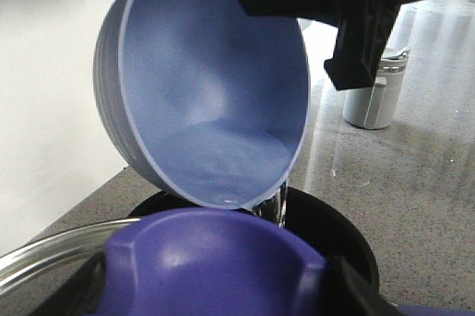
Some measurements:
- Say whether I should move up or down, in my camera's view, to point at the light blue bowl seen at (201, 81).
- Up
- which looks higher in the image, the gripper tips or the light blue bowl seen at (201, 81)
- The light blue bowl seen at (201, 81)
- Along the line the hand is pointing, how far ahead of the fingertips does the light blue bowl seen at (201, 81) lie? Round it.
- 21cm
